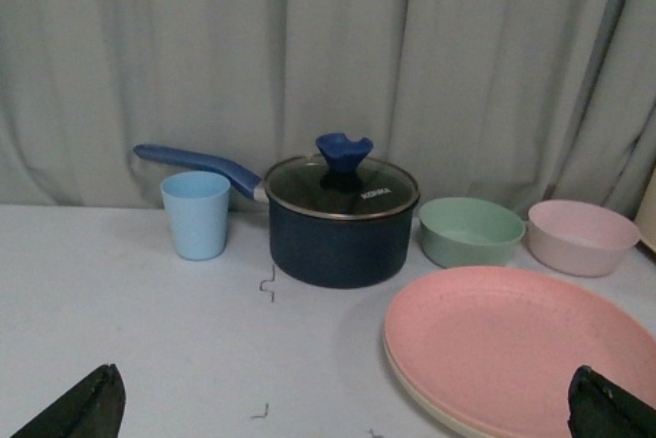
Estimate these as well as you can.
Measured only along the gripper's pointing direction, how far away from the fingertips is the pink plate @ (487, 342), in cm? I'd say 31.3 cm.
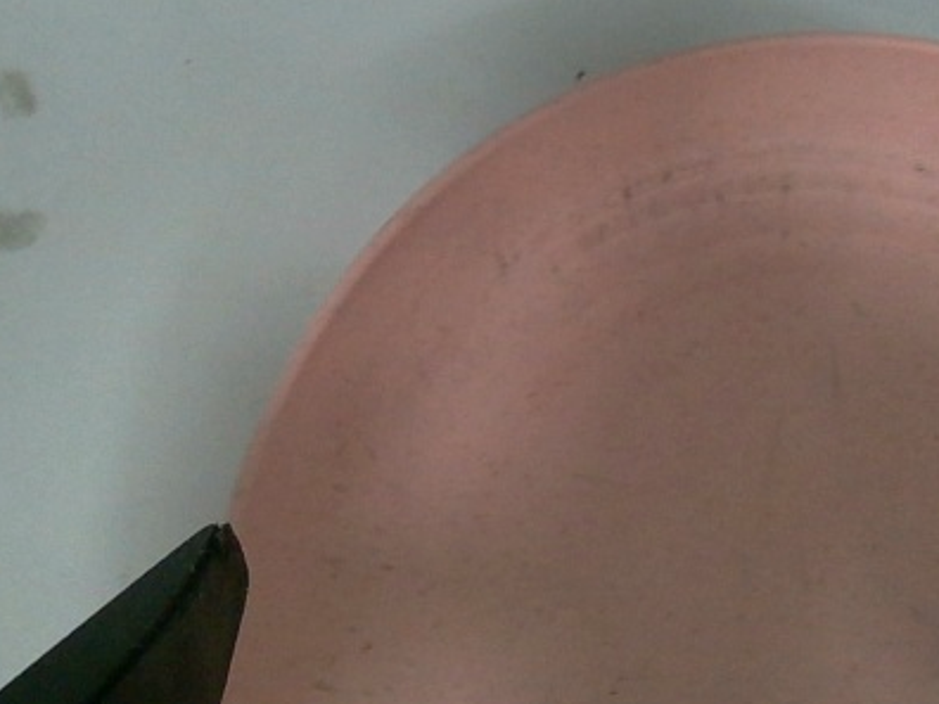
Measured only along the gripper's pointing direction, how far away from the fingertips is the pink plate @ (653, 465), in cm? I'd say 6.3 cm.
